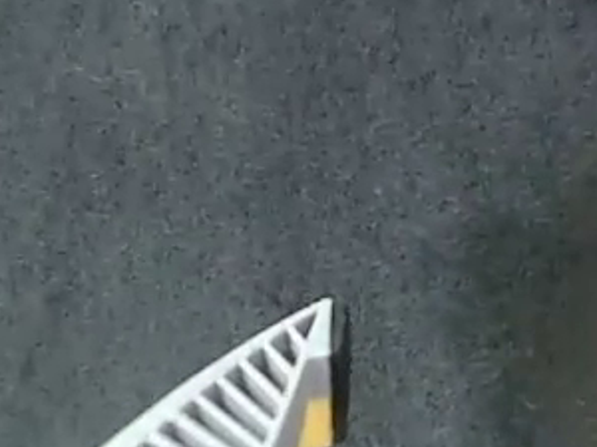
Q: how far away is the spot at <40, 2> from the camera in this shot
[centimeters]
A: It's 17.8 centimeters away.
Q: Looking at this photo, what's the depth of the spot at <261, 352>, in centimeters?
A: It's about 11.3 centimeters away.
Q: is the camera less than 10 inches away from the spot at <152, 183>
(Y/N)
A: Y
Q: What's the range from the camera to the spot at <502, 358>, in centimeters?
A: I'd estimate 14.2 centimeters.
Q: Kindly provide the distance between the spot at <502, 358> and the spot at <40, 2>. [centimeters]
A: Roughly 11.0 centimeters in a straight line.
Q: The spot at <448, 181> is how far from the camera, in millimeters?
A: The spot at <448, 181> sits about 146 millimeters away.
